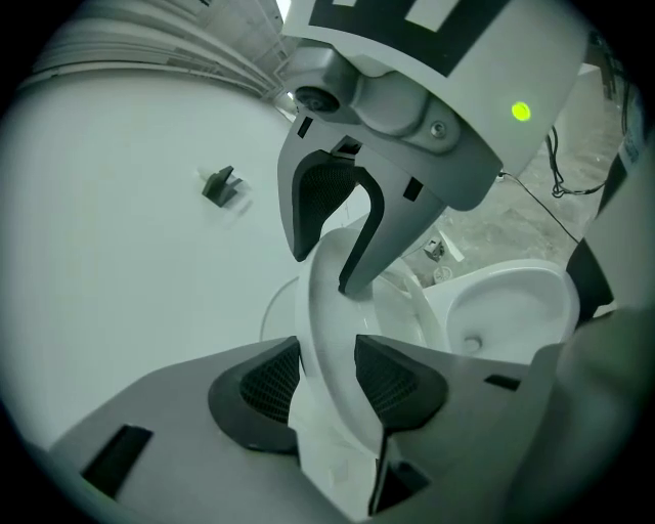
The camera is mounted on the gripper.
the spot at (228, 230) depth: 0.524 metres
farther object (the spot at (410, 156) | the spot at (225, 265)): the spot at (225, 265)
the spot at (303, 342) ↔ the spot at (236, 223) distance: 0.646 metres
